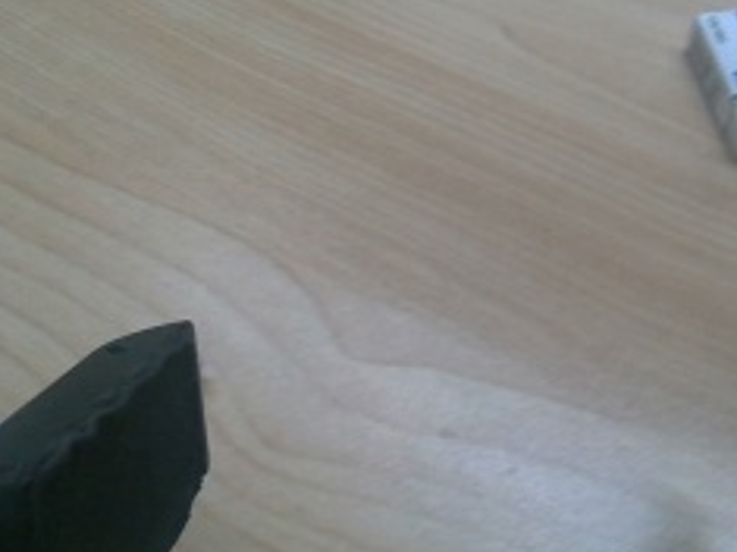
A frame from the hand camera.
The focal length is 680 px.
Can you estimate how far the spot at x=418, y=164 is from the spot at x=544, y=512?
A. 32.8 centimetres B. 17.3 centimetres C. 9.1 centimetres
C. 9.1 centimetres

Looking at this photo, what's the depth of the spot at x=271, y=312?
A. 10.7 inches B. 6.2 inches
B. 6.2 inches

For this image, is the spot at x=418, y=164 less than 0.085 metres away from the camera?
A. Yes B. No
B. No

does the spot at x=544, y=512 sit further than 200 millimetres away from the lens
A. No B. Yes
A. No

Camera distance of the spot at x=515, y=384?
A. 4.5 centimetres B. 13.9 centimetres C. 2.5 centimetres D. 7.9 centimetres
B. 13.9 centimetres

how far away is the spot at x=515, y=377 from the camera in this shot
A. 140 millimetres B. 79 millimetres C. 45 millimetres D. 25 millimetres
A. 140 millimetres

